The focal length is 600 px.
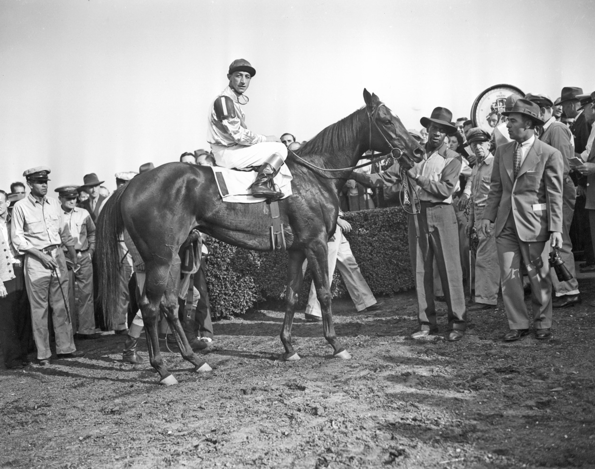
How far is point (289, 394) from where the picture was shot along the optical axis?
4.43 m

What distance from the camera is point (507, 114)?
555cm

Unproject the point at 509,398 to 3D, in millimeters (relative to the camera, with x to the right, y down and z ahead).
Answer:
(1407, 1088, 3980)

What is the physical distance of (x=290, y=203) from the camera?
18.5 ft

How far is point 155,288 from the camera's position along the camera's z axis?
5.29m

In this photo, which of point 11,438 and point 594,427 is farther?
point 11,438

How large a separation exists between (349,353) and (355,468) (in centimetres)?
249

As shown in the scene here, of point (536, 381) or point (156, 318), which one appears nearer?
point (536, 381)

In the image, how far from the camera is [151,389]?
5.06 m

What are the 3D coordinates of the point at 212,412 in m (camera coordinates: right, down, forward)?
(-0.59, 1.23, 4.14)

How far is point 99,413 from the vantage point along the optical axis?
4484mm

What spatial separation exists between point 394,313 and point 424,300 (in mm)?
1448

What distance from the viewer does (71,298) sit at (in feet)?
25.0

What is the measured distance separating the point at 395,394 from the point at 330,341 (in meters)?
1.44

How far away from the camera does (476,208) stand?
714cm

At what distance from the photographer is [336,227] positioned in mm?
5836

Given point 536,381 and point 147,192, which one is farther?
point 147,192

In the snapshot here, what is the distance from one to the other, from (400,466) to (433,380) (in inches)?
59.3

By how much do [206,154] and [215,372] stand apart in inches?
203

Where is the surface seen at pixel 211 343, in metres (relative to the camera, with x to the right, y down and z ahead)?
(-0.98, 1.23, 6.78)

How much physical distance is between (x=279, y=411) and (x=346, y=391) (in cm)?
58

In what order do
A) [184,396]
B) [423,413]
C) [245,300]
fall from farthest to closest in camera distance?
[245,300] → [184,396] → [423,413]

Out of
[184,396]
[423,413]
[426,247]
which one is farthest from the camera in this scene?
[426,247]
